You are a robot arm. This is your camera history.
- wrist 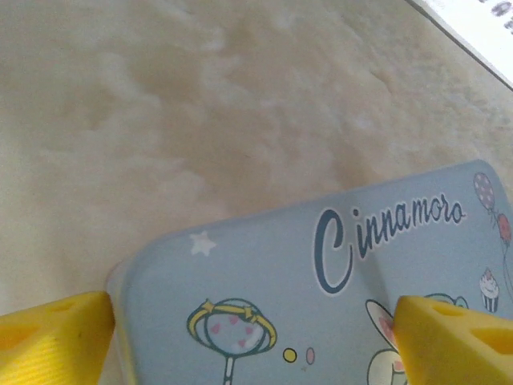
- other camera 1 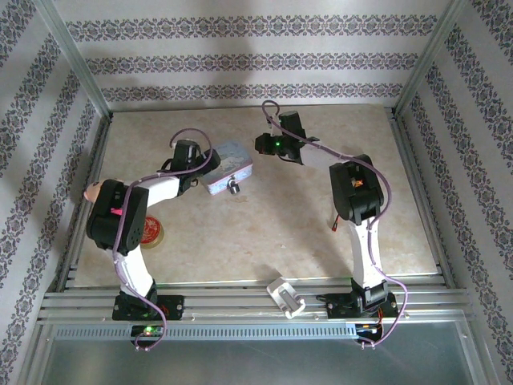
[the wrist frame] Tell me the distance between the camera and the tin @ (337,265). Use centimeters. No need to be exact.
9 centimetres
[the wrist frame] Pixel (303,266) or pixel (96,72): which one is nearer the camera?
pixel (303,266)
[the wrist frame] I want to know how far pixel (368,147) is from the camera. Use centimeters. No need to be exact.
23 centimetres
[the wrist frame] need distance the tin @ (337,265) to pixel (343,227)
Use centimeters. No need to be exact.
1 centimetre
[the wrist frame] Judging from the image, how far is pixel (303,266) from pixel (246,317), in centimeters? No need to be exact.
2 centimetres
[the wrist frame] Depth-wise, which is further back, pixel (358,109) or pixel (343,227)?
pixel (358,109)
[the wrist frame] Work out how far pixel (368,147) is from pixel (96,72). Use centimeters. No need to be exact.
18 centimetres
